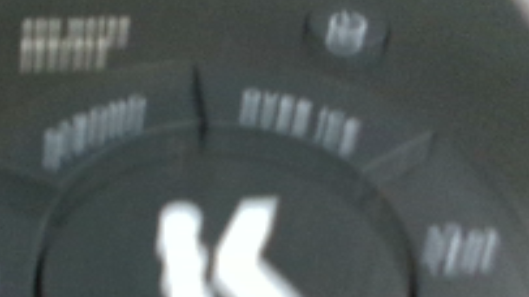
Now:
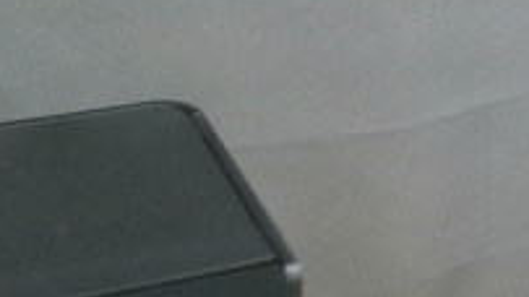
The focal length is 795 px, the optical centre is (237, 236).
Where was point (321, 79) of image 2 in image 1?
out of view
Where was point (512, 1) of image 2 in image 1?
out of view
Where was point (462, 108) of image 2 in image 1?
out of view
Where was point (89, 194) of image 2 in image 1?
out of view
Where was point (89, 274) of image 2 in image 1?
out of view
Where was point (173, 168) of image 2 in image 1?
out of view
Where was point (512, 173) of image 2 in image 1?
out of view
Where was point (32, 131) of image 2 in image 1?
out of view
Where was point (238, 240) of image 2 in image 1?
out of view
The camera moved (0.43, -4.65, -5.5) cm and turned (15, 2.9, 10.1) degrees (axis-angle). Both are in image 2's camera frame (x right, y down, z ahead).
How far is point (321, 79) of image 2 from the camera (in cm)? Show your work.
Match in image 1: out of view, so can't triangulate
Estimated depth ~ 52.2 cm
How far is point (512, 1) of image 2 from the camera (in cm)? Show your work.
Match in image 1: out of view, so can't triangulate
Estimated depth ~ 55.0 cm
